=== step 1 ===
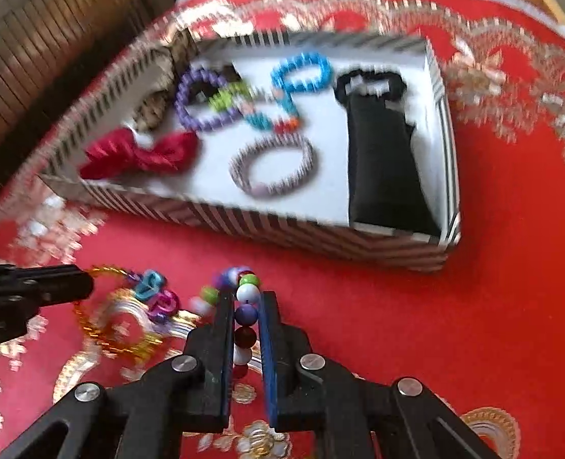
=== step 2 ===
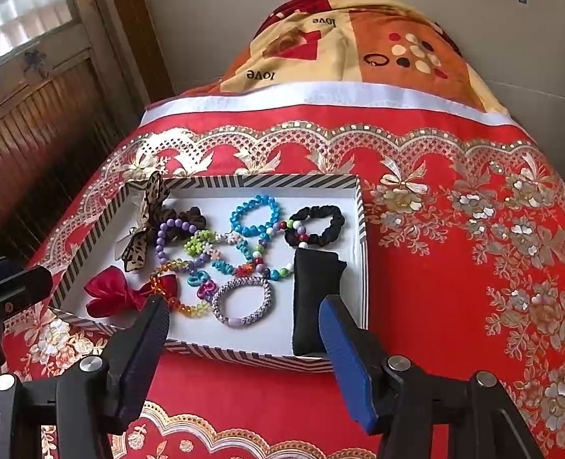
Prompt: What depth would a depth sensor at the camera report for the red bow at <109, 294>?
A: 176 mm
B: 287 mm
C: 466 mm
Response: B: 287 mm

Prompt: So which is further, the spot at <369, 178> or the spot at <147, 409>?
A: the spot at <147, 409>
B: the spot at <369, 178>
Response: B: the spot at <369, 178>

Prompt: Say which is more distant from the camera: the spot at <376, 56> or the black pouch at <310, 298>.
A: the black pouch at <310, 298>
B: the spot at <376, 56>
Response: B: the spot at <376, 56>

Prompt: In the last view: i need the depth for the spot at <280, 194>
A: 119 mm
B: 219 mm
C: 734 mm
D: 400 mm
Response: D: 400 mm

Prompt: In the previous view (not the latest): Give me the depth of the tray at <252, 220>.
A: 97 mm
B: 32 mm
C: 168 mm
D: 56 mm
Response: C: 168 mm

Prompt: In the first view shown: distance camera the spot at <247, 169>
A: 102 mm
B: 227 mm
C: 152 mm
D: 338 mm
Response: B: 227 mm

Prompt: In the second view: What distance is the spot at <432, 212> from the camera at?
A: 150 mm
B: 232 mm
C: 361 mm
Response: C: 361 mm

